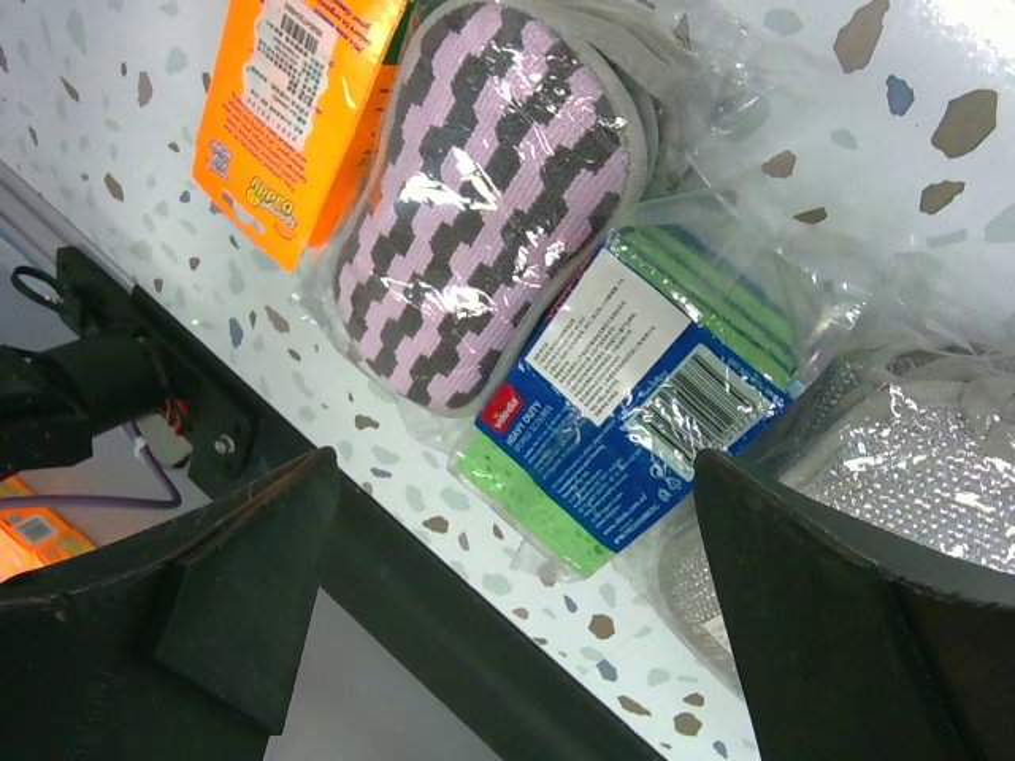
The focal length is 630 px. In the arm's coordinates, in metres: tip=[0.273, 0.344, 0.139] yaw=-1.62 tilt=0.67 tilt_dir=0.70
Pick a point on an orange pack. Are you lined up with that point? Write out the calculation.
Orange pack: pixel (305, 72)
Going straight down, the gripper lands at: (613, 375)
Gap right in the picture ≈ -0.129 m
Gap up in the picture ≈ 0.094 m
Picture right, in the arm's axes = (cos(yaw), sin(yaw)) = (cos(-1.62), sin(-1.62)) = (-0.049, -0.999)
Picture up, in the arm's axes = (-sin(yaw), cos(yaw)) = (0.999, -0.049)
Move = gap right × picture right + gap up × picture up = -0.129 × (-0.049, -0.999) + 0.094 × (0.999, -0.049) = (0.100, 0.124) m
Goal = tip + move = (0.273, 0.344) + (0.100, 0.124) = (0.373, 0.468) m
Distance to move = √(0.100² + 0.124²) = 0.159 m
Lined up (within 0.02 m)? 0.159 ≥ 0.02, so no
